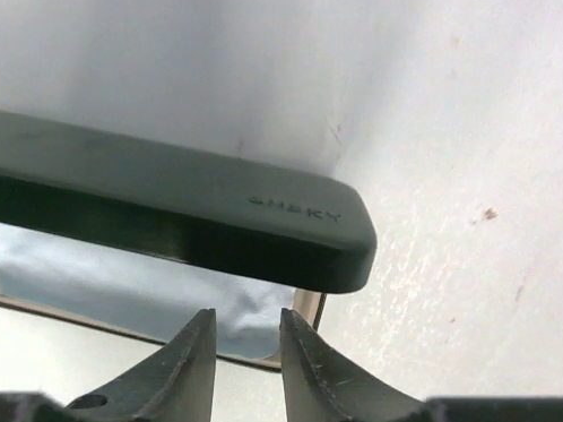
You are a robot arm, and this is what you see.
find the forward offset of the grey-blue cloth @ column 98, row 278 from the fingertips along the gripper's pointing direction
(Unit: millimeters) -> around 38 mm
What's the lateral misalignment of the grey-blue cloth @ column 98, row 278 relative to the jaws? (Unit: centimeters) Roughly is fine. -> left: 7 cm
